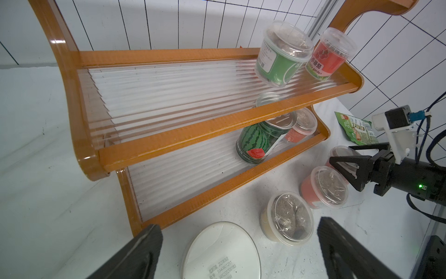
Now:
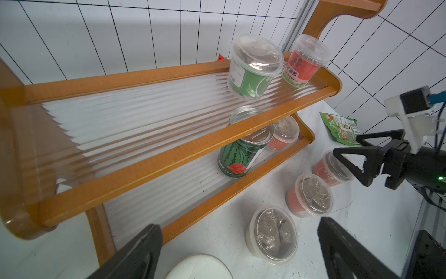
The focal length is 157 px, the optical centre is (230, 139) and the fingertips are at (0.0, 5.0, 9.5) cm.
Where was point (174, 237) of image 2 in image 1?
[195, 211]
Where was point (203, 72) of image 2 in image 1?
[232, 57]
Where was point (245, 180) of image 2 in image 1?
[261, 167]
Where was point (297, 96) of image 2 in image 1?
[319, 89]
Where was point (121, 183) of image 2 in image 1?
[161, 144]
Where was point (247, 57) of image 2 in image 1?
[280, 43]
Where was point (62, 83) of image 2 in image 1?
[112, 52]
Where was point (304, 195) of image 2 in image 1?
[319, 185]
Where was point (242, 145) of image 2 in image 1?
[266, 129]
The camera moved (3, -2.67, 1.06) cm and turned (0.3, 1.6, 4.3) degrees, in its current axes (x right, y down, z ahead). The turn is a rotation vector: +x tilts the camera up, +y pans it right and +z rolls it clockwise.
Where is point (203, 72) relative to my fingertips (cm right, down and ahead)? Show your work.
In image 1: (232, 57)
Lens distortion: small
With the camera's turn undone = (232, 57) rotated by (-0.3, -1.6, -4.3) degrees = (222, 58)
Parallax in x = 222 - 203 = 19 px
Pixels from centre = 222 - 230 = -8 px
Depth = (focal length * move right - pixels from centre * move ahead) / parallax = (157 * 3 - (-8) * 1.06) / 19 = (471 - (-8.48)) / 19 = 479.48 / 19 = 25.2 cm
Right of the camera ≈ -4.3 cm
Down from the camera ≈ -10.2 cm
Offset = (right, down, depth) - fingertips = (-4.3, -10.2, 25.2) - (0.0, 5.0, 9.5) = (-4.3, -15.2, 15.7) cm
Is that point where the fingertips would close? no
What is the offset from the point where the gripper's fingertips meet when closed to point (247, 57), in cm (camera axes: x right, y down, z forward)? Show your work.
In image 1: (280, 43)
Lens distortion: small
With the camera's turn undone = (280, 43) rotated by (-0.3, -1.6, -4.3) degrees = (268, 42)
Parallax in x = 268 - 247 = 21 px
Pixels from centre = 268 - 230 = 38 px
Depth = (focal length * move right - pixels from centre * move ahead) / parallax = (157 * 3 - 38 * 1.06) / 21 = (471 - 40.28) / 21 = 430.72 / 21 = 20.5 cm
Right of the camera ≈ 2.3 cm
Down from the camera ≈ -10.1 cm
Offset = (right, down, depth) - fingertips = (2.3, -10.1, 20.5) - (0.0, 5.0, 9.5) = (2.3, -15.1, 11.0) cm
Is that point where the fingertips would close? no
